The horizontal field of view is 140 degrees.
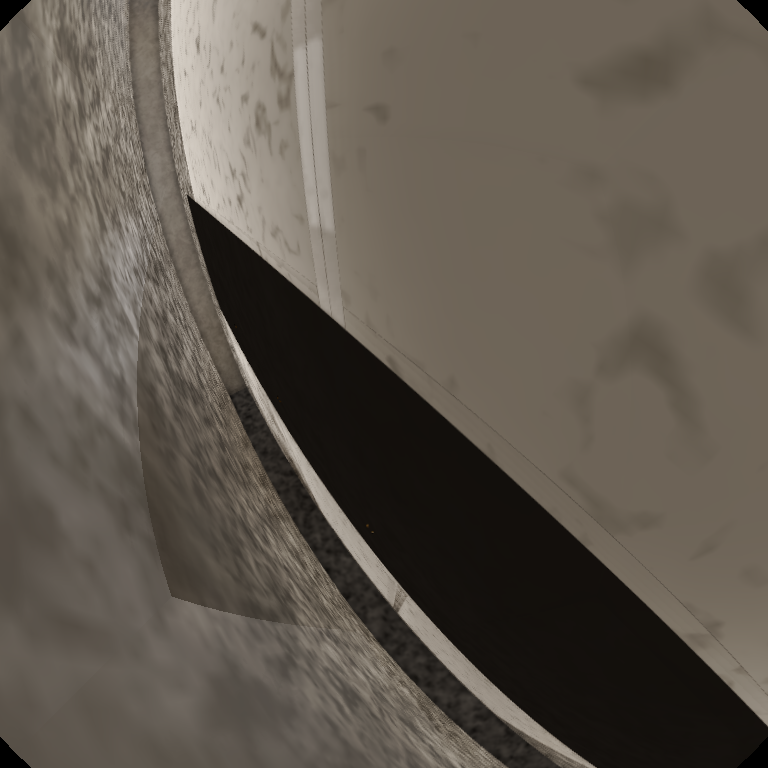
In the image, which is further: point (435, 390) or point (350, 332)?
point (350, 332)

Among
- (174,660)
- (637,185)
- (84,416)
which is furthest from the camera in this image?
(84,416)

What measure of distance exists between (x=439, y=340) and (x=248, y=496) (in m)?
0.554

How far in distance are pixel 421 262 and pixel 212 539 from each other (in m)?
0.248

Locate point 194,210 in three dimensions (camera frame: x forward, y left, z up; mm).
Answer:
(749, 589, 539)

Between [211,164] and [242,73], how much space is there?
0.785ft

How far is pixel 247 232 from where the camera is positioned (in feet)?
0.912

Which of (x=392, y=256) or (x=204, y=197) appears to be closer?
(x=392, y=256)

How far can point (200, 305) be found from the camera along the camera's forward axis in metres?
1.608

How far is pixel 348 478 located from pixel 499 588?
9.86 inches

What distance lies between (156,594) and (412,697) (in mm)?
866

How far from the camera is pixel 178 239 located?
1301mm

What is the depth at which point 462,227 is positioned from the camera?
0.258ft

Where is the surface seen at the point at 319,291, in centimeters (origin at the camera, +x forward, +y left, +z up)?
(18.5, 4.0, 5.7)

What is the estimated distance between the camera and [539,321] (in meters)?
0.073

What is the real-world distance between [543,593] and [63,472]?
0.724ft

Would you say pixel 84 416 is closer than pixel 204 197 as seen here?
Yes

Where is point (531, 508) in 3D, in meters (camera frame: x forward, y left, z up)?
(0.107, -0.058, -0.049)

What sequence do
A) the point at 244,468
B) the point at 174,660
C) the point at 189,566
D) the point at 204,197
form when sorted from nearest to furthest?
1. the point at 174,660
2. the point at 189,566
3. the point at 204,197
4. the point at 244,468

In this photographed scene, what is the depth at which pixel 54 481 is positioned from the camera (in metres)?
0.062

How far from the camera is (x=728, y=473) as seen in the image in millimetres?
38

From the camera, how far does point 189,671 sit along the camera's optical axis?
0.222 ft

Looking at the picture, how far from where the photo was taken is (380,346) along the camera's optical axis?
0.499 feet
